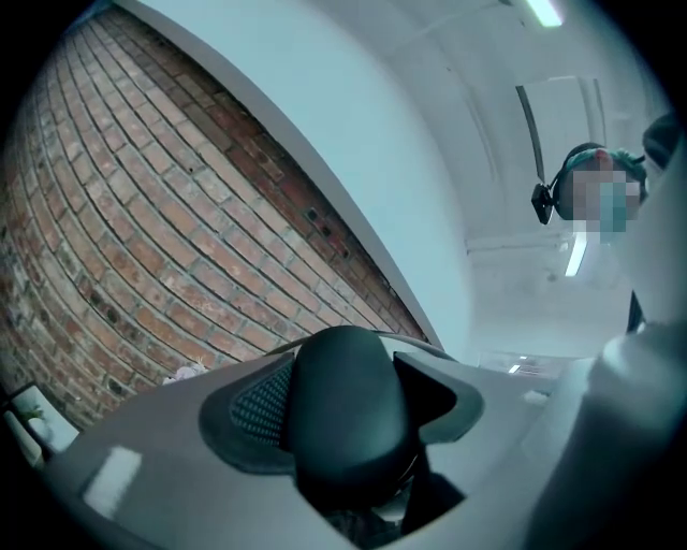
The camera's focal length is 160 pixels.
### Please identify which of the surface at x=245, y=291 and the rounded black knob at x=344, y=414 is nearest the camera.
That would be the rounded black knob at x=344, y=414.

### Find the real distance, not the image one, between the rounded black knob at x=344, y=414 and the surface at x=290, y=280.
My estimate is 44.8 centimeters.

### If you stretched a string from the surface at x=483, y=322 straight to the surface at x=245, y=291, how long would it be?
Roughly 344.5 centimeters in a straight line.

